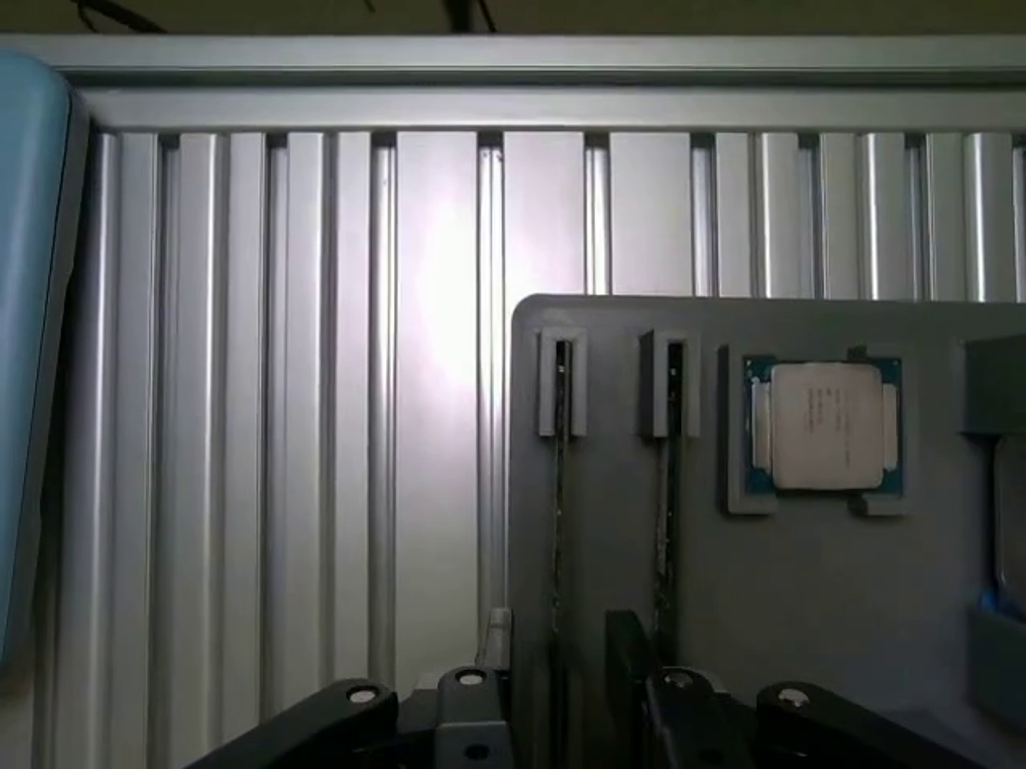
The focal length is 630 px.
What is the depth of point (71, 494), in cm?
22.9
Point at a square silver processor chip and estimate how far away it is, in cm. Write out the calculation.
Pixel: (824, 425)
Edge pixels: (752, 426), (896, 426)
Size in pixels = 896 − 752 = 144 px
True size ≈ 4.9 cm
Distance from the camera = focal length × true size / size in pixels = 630 × 4.9 / 144 = 21.4 cm
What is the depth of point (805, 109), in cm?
23.7
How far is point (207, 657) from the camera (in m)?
0.23
